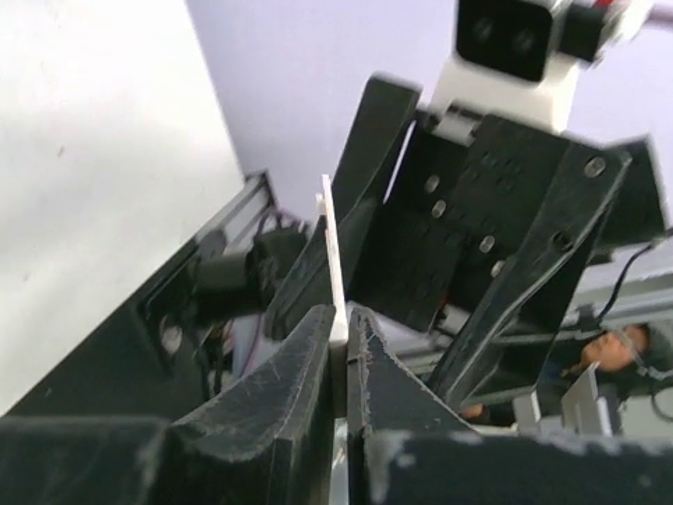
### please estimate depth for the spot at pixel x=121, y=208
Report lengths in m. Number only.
0.486

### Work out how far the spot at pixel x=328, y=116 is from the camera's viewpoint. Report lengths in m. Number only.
0.809

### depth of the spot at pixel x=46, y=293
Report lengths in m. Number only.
0.383

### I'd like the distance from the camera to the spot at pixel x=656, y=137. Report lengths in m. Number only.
0.821

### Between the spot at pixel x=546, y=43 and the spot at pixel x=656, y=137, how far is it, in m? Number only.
0.700

